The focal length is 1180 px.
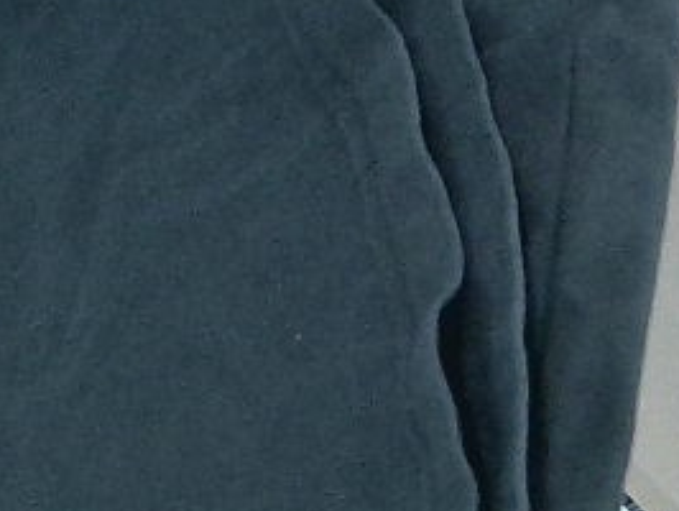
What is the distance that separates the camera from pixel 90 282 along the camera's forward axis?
28.6cm

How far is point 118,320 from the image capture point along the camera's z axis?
10.92 inches

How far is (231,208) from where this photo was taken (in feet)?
0.893

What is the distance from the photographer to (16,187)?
30.7cm

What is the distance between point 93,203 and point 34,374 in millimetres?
44

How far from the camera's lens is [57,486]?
27.2 centimetres

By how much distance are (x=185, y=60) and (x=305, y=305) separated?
0.075m

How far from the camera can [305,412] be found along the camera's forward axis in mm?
246

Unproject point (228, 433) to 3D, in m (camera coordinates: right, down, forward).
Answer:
(-0.024, 0.038, 0.253)

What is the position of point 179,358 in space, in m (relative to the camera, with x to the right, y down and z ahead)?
(-0.036, 0.023, 0.265)

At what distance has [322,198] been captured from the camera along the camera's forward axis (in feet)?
0.856

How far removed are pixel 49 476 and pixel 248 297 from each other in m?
0.064

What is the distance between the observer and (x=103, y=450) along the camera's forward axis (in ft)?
0.879

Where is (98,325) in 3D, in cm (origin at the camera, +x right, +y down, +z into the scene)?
(-5.7, 1.7, 27.9)

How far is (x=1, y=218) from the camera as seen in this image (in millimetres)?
306
